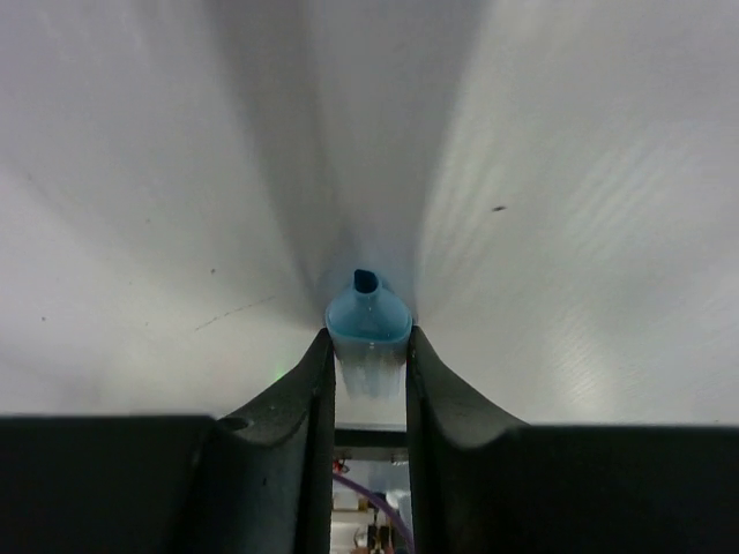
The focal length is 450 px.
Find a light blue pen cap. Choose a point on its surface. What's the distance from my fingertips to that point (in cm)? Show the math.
Where the fingertips would meet: pixel (371, 335), depth ≈ 14.9 cm
Light blue pen cap: pixel (367, 315), depth ≈ 12.8 cm
Forward = object depth − fingertip depth = 12.8 − 14.9 = -2.1 cm
Right of the fingertips ≈ -0.1 cm
Down from the fingertips ≈ -0.8 cm
Straight-line distance = √(forward² + right² + down²) = √((-2.1)² + (-0.1)² + (-0.8)²) = 2.2 cm
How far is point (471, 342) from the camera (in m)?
0.162
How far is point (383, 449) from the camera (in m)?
0.299
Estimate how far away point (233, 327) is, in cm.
15.5
